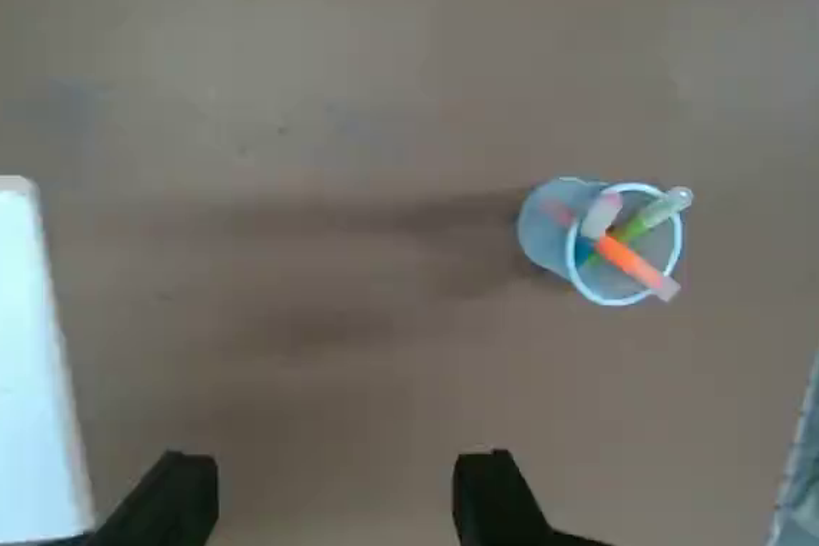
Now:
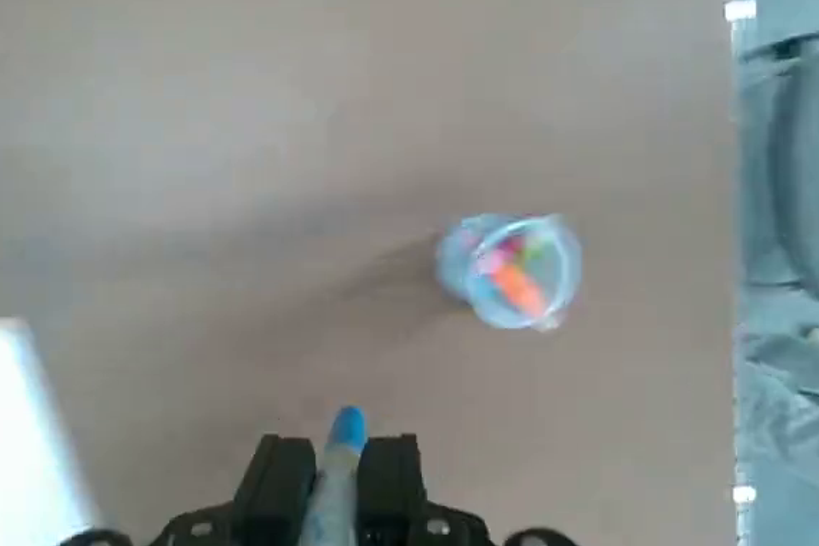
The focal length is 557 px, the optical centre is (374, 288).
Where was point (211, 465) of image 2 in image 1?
[223, 394]
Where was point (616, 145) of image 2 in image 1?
[748, 127]
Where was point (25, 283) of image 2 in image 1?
[54, 138]
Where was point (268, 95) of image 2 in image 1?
out of view
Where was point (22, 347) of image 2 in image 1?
[37, 213]
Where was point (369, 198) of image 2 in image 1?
[464, 126]
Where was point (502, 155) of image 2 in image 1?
[622, 110]
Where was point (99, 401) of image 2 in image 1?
[112, 296]
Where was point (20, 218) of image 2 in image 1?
[64, 60]
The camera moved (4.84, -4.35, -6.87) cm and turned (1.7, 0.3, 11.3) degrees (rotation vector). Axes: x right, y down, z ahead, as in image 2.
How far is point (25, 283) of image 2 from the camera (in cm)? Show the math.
In image 1: (54, 138)
Lens distortion: small
Corrected for the turn = (54, 138) rotated by (-1.7, -0.3, -11.3) degrees = (30, 221)
Parallax in y = 221 - 283 = -62 px
Pixels from centre = 221 - 288 = -67 px
Depth = (focal length × move down - pixels from centre × move ahead) / parallax = (557 × (-4.35) - (-67) × (-6.87)) / (-62) = (-2422.95 - 460.29) / (-62) = -2883.24 / (-62) = 46.5 cm
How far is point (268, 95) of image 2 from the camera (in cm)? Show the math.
In image 1: out of view, so can't triangulate
Depth ≈ 47.4 cm
